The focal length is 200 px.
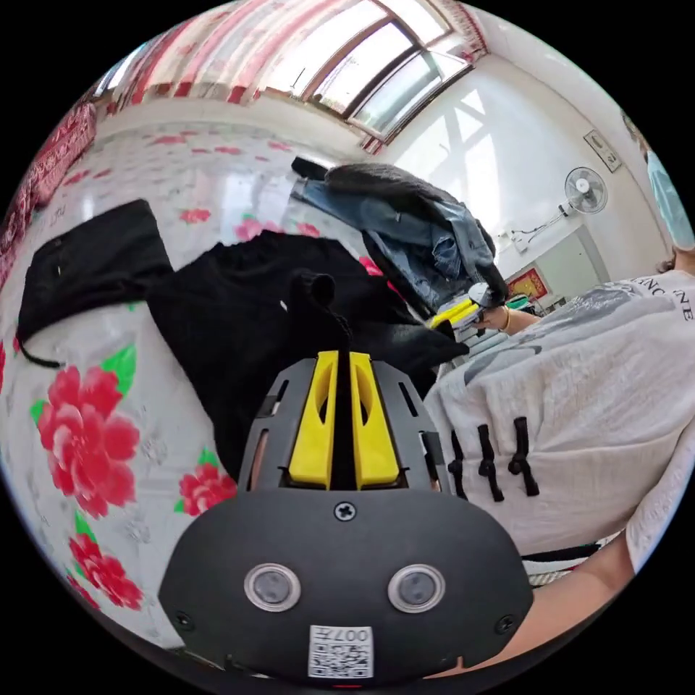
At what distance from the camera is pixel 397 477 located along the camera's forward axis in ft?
0.205

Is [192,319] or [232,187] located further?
[232,187]

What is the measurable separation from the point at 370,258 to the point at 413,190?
0.332 meters

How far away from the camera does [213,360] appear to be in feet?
0.699

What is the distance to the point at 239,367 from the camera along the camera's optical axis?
0.230m

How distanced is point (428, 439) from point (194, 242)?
47.8 cm

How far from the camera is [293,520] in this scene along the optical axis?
0.042 m

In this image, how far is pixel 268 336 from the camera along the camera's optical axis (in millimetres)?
274

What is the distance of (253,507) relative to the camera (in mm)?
44

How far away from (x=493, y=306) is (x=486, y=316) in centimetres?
3.0

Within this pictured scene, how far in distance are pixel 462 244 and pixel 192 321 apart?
0.792m

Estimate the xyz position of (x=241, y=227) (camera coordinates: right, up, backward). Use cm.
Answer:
(-25.8, 29.2, -38.1)

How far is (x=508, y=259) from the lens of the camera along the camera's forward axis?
1.474 metres

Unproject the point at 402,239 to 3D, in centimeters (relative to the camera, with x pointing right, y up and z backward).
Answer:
(19.3, 42.6, -68.0)

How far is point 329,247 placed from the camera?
1.570 ft

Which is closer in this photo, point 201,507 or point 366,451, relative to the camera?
point 366,451

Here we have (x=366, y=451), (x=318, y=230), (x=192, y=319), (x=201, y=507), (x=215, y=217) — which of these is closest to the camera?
(x=366, y=451)

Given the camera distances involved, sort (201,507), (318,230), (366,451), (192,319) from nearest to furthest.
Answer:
(366,451) < (201,507) < (192,319) < (318,230)

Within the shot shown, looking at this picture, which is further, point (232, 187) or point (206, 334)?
point (232, 187)

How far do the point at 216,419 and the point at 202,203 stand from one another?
531 mm

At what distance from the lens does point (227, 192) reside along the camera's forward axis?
16.31 inches

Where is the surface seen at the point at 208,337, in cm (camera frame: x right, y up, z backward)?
(-18.1, 1.9, -21.8)

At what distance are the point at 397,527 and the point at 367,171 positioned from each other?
922 millimetres
